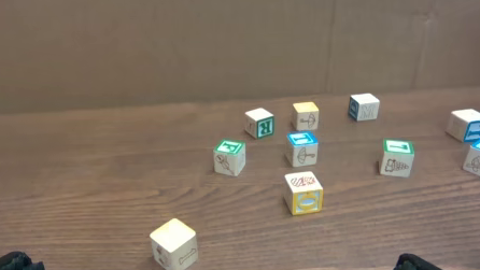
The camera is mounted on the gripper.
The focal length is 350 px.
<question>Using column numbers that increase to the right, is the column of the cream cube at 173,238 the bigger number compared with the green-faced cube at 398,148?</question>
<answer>No</answer>
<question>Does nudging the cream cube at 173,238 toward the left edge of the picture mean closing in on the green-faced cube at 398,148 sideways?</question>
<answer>No</answer>
